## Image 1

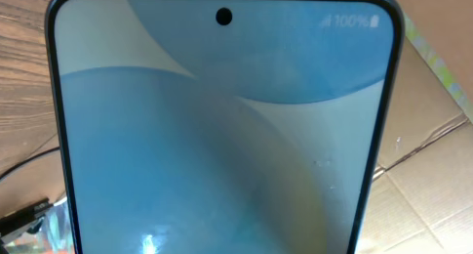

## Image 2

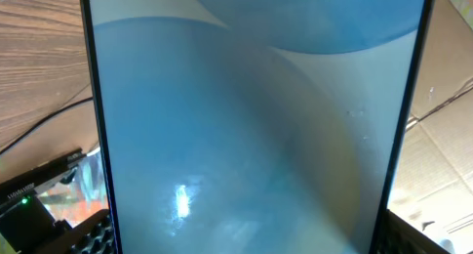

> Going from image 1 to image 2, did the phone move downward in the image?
No.
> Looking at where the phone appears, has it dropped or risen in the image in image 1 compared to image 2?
Dropped.
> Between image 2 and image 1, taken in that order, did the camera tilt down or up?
Up.
